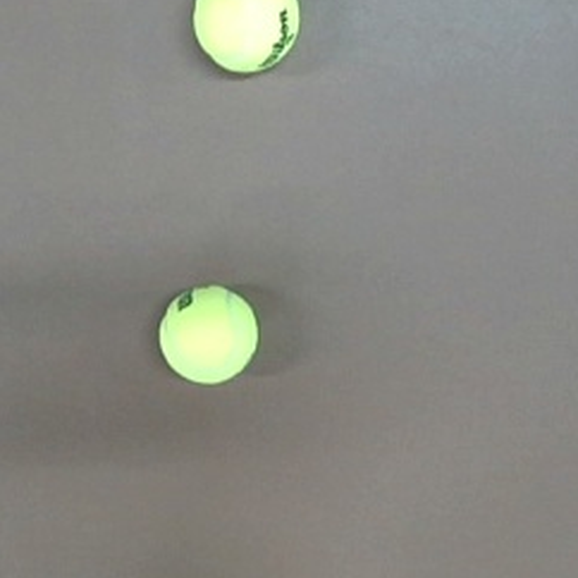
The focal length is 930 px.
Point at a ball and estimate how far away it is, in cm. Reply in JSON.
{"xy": [244, 5], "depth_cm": 57.0}
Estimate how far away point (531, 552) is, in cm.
69.9
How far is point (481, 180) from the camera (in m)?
0.643
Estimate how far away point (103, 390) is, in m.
0.687
